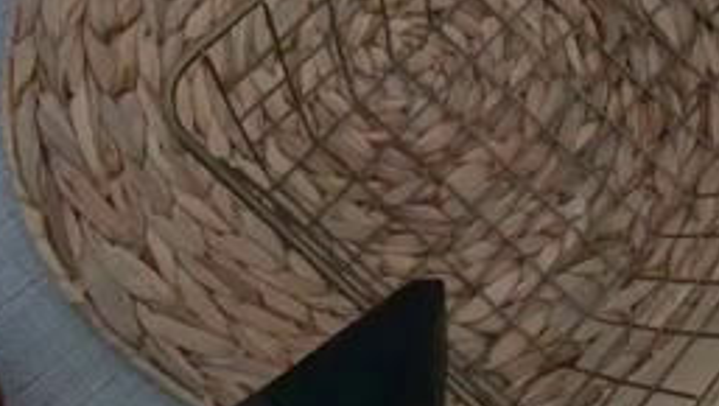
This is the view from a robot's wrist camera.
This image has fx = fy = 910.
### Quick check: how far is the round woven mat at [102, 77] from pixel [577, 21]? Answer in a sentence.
I'd say 239 mm.

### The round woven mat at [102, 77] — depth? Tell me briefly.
Roughly 451 mm from the viewpoint.

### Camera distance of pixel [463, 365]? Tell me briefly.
Looks like 431 mm.

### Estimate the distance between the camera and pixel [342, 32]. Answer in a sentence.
I'd say 463 mm.

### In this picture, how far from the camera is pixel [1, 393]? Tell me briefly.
Maybe 429 mm.

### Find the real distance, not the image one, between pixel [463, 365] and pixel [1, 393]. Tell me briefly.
About 202 mm, straight-line.

